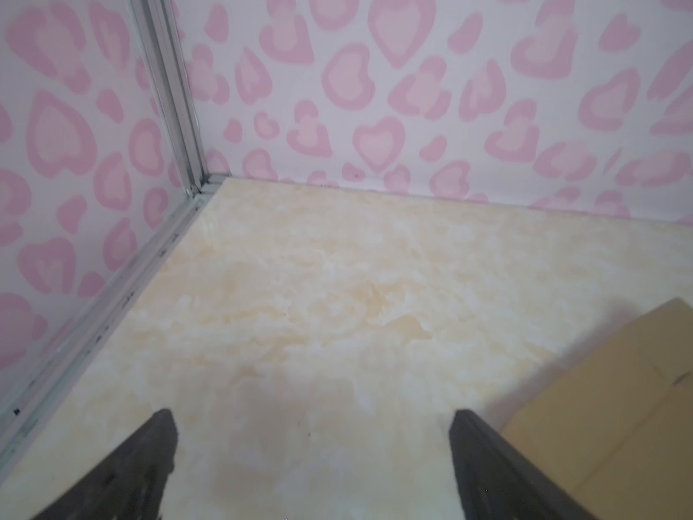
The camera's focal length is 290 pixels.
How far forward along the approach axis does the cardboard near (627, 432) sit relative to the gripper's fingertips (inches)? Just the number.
2.9
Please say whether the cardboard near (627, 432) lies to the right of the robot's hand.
Yes
